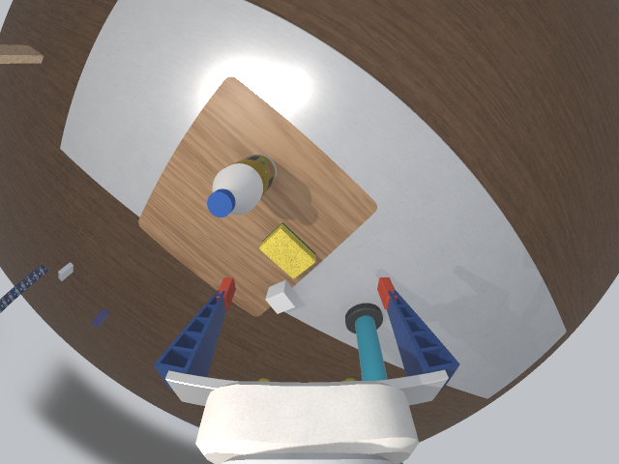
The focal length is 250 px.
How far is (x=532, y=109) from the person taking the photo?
107.5 centimetres

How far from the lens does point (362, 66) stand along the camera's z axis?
3.618ft

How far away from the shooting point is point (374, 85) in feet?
1.206

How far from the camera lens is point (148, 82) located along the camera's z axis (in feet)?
1.193

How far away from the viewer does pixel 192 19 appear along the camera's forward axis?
12.37 inches

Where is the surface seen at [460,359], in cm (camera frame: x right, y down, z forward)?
(50.2, 42.2, 65.4)

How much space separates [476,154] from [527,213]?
2.326ft

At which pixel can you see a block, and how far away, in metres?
(281, 297), 0.495 metres

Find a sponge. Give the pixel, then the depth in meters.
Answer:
(287, 251), 0.465 meters

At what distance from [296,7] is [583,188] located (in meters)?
2.644

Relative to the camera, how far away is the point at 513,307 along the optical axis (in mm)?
564

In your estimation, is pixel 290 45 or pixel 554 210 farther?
pixel 554 210

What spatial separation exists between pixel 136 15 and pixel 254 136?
40.8cm

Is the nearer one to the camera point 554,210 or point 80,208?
point 554,210

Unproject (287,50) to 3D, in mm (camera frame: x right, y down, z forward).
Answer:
(-37, -307, 348)

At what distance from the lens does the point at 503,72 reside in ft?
3.308

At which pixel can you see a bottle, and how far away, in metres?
[241,186], 0.288 metres

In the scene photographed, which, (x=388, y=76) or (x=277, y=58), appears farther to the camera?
(x=388, y=76)

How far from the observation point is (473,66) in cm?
102.9

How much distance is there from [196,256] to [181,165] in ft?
0.662
